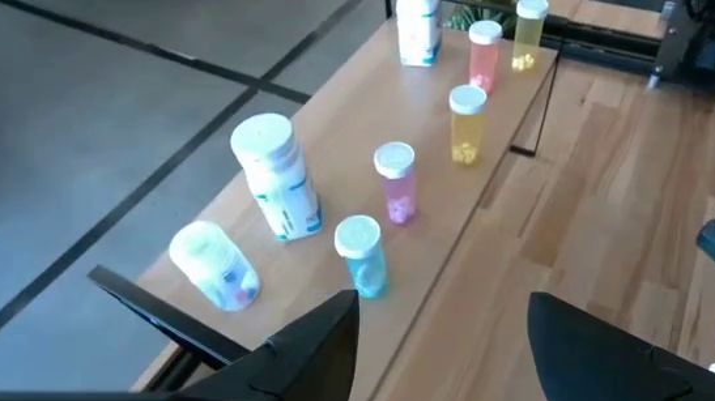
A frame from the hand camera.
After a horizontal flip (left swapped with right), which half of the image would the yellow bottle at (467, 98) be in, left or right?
left
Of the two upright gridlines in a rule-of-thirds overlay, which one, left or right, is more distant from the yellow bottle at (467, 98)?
left
